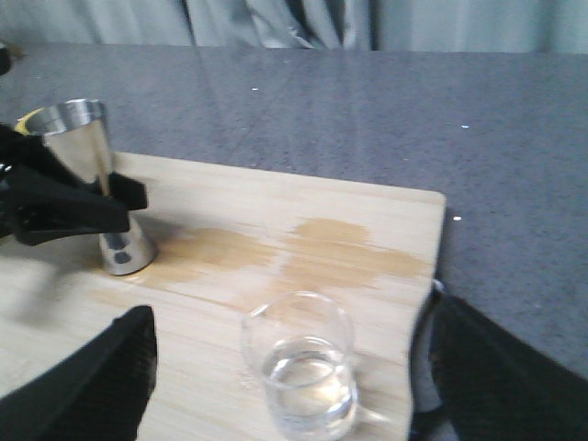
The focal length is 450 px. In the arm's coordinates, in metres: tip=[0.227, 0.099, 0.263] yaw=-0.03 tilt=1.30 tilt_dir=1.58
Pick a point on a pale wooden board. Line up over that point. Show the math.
Pale wooden board: at (245, 236)
Where the gripper would land: below the picture
Gap right in the picture ≈ -0.055 m
Gap up in the picture ≈ 0.184 m
Picture right, in the arm's axes = (cos(yaw), sin(yaw)) = (cos(-0.03), sin(-0.03)) = (1.000, -0.030)
Picture up, in the arm's axes = (-sin(yaw), cos(yaw)) = (0.030, 1.000)
Move = gap right × picture right + gap up × picture up = -0.055 × (1.000, -0.030) + 0.184 × (0.030, 1.000) = (-0.049, 0.186) m
New position = tip + move = (0.227, 0.099) + (-0.049, 0.186) = (0.178, 0.285) m
Distance to move = √((-0.049)² + 0.186²) = 0.192 m
Lined up before moving (within 0.02 m)? 0.192 ≥ 0.02, so no
